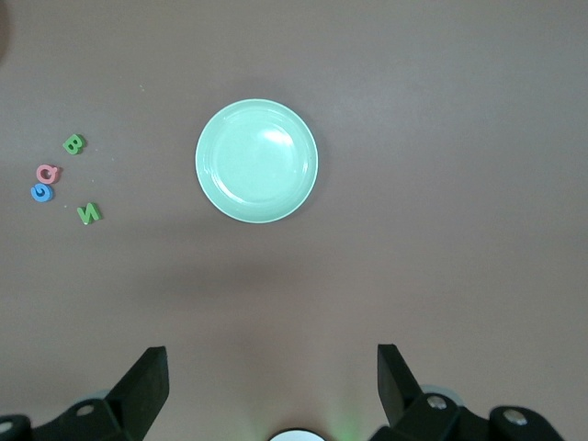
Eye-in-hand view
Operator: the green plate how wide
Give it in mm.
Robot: Probably around 197 millimetres.
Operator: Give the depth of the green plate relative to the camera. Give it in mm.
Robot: Maybe 593 millimetres.
